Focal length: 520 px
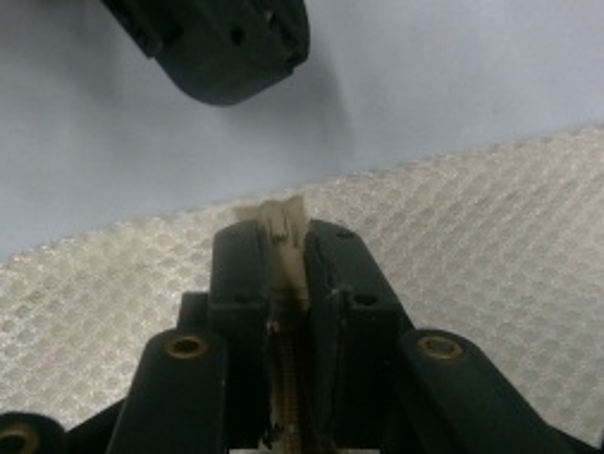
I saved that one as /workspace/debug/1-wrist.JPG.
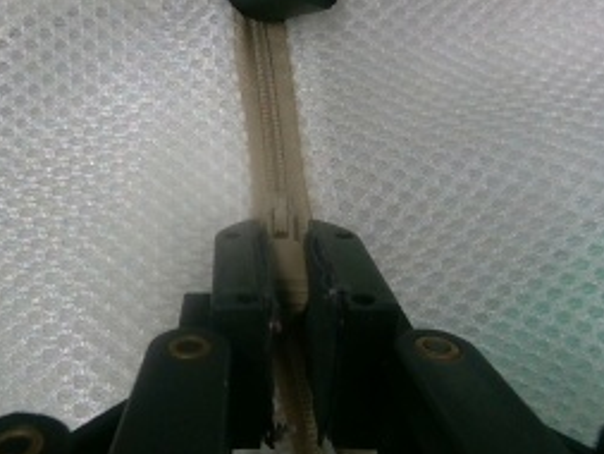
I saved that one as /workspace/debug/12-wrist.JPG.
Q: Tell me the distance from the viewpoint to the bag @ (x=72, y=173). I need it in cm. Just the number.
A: 11.7
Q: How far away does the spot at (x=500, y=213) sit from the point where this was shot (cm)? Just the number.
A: 12.5
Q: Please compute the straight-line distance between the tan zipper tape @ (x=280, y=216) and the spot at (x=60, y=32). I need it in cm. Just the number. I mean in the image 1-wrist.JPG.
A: 9.8
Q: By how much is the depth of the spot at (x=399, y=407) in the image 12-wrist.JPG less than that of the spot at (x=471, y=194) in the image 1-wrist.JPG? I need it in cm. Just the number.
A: 6.1
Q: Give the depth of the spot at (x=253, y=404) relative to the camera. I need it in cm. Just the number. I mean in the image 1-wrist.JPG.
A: 6.8
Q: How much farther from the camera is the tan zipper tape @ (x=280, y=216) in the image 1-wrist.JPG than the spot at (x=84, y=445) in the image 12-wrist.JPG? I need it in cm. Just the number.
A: 4.5
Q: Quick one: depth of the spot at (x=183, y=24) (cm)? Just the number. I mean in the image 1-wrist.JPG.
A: 8.9
